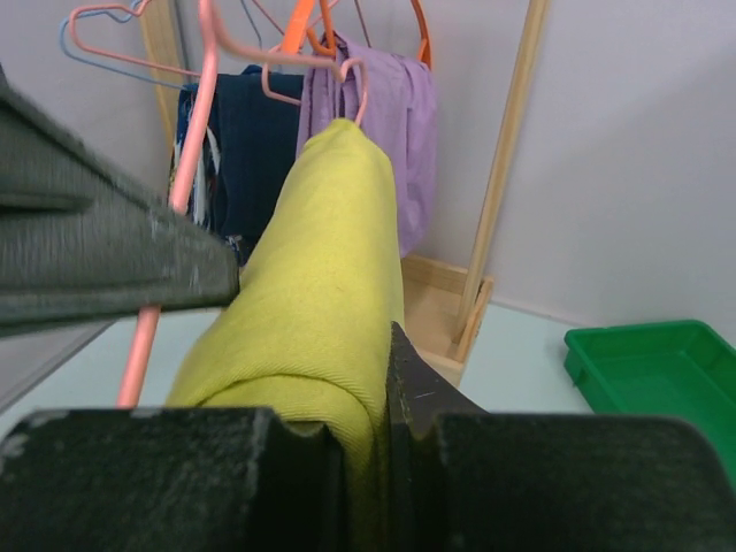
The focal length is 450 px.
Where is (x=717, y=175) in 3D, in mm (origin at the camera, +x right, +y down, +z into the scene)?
(472, -142, 611)

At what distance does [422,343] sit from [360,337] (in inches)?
24.36

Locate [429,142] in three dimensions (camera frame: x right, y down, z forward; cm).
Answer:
(7.1, -17.3, 56.7)

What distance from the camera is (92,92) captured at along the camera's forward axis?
25.80 inches

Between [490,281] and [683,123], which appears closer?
[683,123]

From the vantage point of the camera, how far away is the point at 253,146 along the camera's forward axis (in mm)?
585

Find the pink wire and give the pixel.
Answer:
[190,151]

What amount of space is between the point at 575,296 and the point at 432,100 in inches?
17.18

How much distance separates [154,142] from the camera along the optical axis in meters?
0.791

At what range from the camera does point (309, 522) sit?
0.149ft

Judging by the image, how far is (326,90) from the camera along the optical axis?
1.329 ft

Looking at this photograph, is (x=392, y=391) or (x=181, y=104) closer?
(x=392, y=391)

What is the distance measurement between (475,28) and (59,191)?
2.120ft

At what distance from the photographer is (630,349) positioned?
2.333ft

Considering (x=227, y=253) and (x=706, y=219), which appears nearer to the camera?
(x=227, y=253)

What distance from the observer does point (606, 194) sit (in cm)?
67.5

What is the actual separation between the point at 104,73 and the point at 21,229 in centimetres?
72.2

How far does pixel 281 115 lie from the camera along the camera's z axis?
593mm

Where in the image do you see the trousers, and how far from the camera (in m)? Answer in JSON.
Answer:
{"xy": [323, 265], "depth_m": 0.114}
